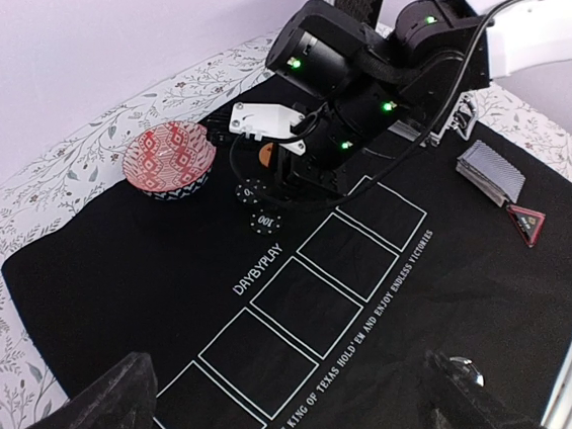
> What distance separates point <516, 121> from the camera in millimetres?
Roughly 534 mm.
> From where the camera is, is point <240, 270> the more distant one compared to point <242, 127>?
Yes.
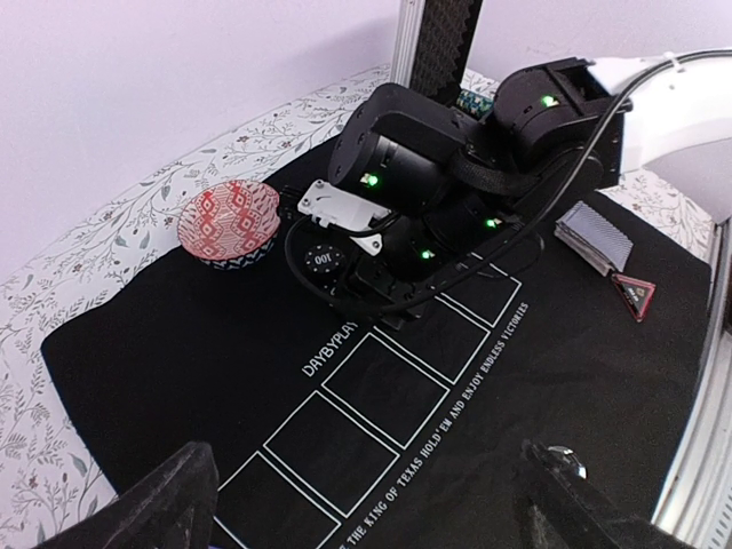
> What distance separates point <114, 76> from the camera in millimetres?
Roughly 386 mm.
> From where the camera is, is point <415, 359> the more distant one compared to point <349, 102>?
No.
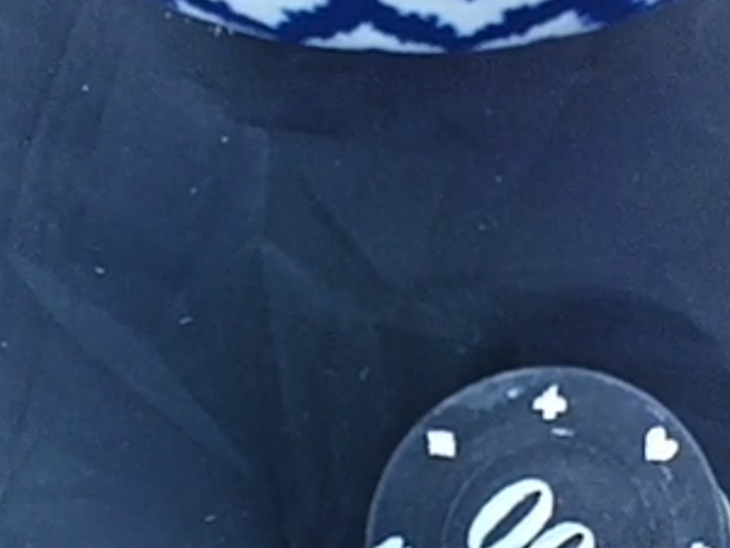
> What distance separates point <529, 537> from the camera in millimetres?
Roughly 79 mm.
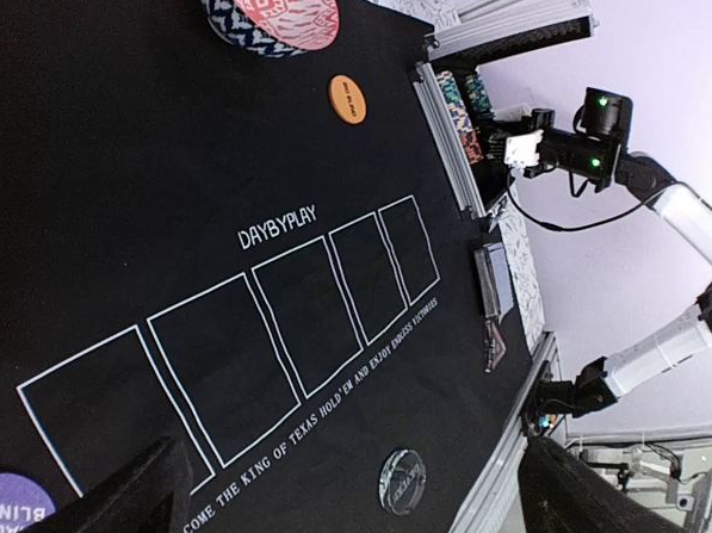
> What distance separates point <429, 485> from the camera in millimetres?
Roughly 365 mm.
